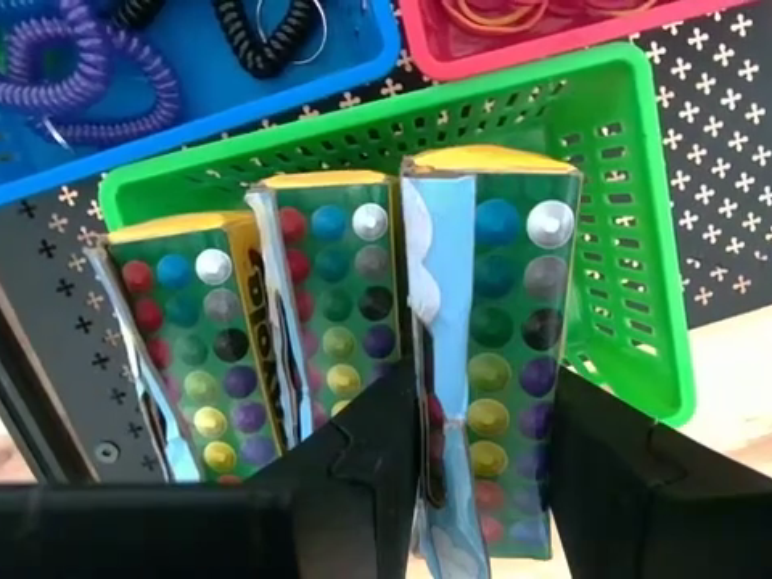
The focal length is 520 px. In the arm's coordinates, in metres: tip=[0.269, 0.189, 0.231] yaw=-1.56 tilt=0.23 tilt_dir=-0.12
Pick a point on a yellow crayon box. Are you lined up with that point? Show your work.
Yellow crayon box: at (486, 306)
Where the gripper would land: (478, 385)
Error right in the picture ≈ -0.003 m
Error up in the picture ≈ 0.021 m
Picture right, in the arm's axes = (cos(yaw), sin(yaw)) = (cos(-1.56), sin(-1.56)) = (0.011, -1.000)
Picture up, in the arm's axes = (-sin(yaw), cos(yaw)) = (1.000, 0.011)
Move = error right × picture right + error up × picture up = -0.003 × (0.011, -1.000) + 0.021 × (1.000, 0.011) = (0.021, 0.003) m
New position = tip + move = (0.269, 0.189) + (0.021, 0.003) = (0.290, 0.192) m
Length of the move = √(0.021² + 0.003²) = 0.021 m
Lined up (within 0.02 m)? 0.021 ≥ 0.02, so no
